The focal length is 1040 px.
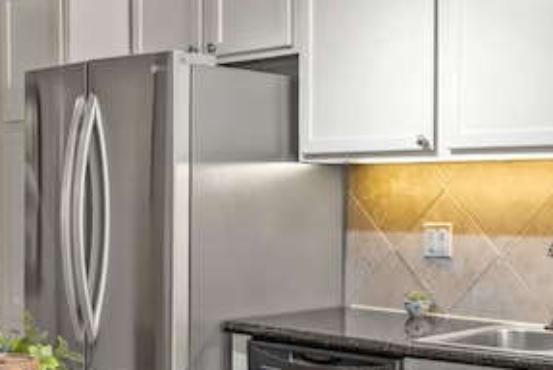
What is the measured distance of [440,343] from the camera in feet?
9.51

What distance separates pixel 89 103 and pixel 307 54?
2.48ft

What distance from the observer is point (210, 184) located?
11.0 ft

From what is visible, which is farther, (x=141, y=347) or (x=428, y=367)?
(x=141, y=347)

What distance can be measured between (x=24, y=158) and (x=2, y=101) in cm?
36

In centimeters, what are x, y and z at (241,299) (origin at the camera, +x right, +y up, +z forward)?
(-11, -38, 344)

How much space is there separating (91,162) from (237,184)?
1.66ft

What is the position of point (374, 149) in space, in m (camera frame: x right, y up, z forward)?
(0.32, 0.11, 3.34)

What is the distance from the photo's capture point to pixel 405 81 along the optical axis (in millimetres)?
3254

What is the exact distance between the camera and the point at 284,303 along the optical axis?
359 centimetres

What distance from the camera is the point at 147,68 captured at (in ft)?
11.0

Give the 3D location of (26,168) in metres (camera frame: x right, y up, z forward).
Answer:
(-0.90, 0.06, 3.76)

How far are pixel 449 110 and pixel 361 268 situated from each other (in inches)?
33.7

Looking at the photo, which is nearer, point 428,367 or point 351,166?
point 428,367

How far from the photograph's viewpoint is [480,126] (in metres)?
3.08

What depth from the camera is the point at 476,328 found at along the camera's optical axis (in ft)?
10.7

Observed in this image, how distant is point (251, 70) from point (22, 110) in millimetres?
1052

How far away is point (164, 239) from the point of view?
329 centimetres

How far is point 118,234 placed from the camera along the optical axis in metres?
3.45

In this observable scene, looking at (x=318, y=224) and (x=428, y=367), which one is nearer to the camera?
(x=428, y=367)

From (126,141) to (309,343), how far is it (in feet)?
2.97
